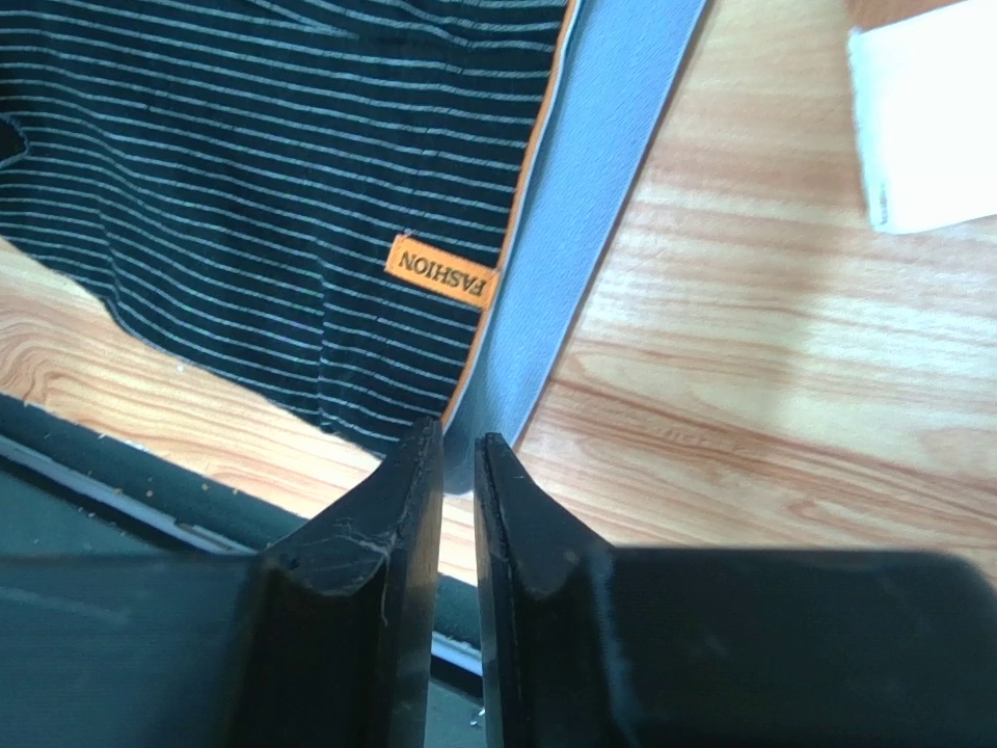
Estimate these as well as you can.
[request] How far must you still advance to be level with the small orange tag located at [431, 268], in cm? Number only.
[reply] 5.0
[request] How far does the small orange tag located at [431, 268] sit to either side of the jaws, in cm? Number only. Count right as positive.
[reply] -0.6
